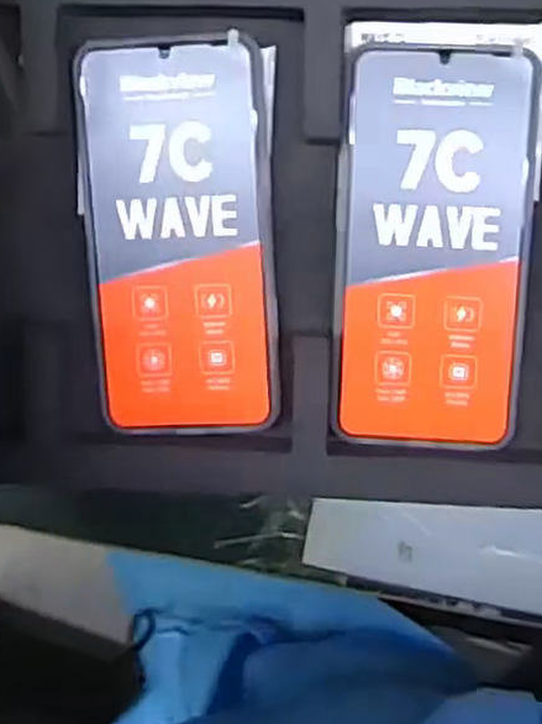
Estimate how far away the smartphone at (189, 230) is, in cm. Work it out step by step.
Edge pixels: (176, 37), (184, 430)
Real size across the view: about 16.4 cm
Size in the image = sqrt((184 - 176)^2 + (430 - 37)^2) = 393 px
Focal length: about 820 px
Depth = focal length * real size / size in the image = 820 * 16.4 / 393 = 34.2 cm
